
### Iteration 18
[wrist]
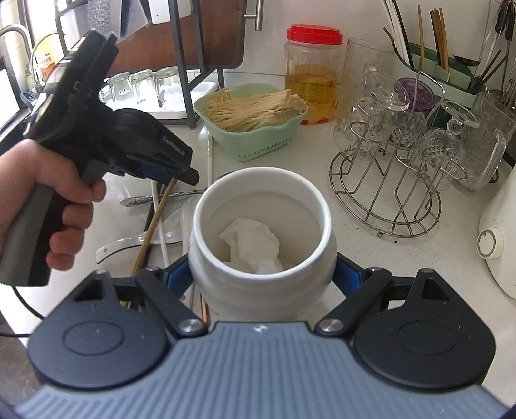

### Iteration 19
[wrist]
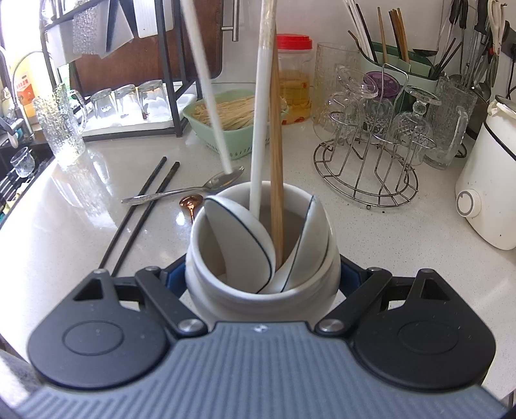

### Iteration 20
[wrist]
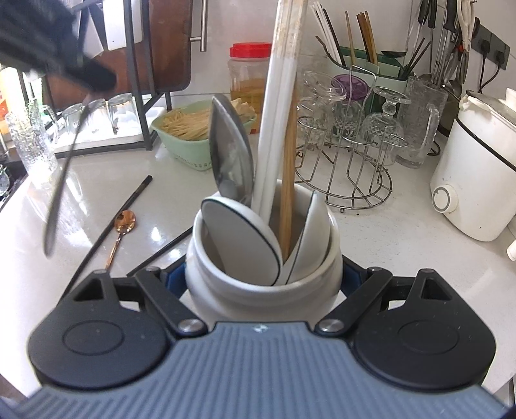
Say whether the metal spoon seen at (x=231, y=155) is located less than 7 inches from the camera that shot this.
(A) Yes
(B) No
A
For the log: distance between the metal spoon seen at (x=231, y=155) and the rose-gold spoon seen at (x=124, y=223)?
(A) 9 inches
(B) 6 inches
A
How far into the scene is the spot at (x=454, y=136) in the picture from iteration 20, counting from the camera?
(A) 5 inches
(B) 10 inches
B
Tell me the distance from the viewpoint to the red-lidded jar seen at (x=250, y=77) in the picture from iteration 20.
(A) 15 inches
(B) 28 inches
A
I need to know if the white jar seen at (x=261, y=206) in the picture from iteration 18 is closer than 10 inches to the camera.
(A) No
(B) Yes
B
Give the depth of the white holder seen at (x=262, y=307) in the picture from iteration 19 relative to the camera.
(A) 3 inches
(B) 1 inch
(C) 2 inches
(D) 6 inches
A
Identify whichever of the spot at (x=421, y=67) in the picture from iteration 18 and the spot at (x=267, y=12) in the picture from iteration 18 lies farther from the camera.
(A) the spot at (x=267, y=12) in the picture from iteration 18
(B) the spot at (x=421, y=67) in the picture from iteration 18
A
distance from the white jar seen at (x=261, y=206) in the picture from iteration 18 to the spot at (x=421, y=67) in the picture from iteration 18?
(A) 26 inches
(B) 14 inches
B
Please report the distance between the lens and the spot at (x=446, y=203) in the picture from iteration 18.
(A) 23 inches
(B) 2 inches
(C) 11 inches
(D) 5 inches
C
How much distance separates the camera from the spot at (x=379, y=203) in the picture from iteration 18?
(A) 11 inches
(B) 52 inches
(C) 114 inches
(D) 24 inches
A
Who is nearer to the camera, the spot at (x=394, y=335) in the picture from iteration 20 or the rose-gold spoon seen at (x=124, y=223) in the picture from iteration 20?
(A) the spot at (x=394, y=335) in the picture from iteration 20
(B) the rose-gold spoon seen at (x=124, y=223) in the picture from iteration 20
A
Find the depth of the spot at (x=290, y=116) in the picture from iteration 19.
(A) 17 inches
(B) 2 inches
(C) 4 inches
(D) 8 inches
A
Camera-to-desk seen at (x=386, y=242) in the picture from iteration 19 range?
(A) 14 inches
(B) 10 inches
B
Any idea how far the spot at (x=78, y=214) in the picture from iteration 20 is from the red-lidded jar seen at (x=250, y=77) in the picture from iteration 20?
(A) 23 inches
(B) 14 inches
B
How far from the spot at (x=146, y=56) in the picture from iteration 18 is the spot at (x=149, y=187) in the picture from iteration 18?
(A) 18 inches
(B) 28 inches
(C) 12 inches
C
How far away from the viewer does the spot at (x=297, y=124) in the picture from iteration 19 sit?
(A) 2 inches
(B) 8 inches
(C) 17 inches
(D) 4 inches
C
